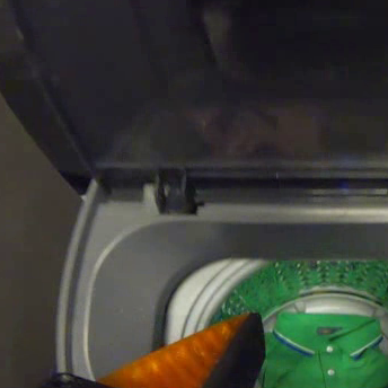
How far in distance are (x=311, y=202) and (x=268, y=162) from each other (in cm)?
4.2

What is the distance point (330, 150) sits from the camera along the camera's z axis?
0.731ft

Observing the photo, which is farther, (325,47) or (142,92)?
(142,92)

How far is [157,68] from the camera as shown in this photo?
20.6cm

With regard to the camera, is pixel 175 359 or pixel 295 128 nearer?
pixel 175 359

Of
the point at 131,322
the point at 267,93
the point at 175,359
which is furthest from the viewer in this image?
the point at 131,322

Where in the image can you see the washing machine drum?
(326,285)

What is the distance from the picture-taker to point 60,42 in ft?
0.691

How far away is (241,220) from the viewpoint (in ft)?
0.820

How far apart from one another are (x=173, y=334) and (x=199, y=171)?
16.8 centimetres

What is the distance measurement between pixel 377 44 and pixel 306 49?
3.7 cm

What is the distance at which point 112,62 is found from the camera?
213mm

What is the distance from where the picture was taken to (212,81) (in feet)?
0.666

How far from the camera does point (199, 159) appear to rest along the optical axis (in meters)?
0.259

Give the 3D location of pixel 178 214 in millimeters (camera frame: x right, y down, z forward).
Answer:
(-11, 17, 266)

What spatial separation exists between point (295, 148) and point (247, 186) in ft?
0.154

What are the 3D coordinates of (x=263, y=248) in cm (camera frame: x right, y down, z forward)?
(5.2, 4.8, 28.1)

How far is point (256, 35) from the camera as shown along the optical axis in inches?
6.72
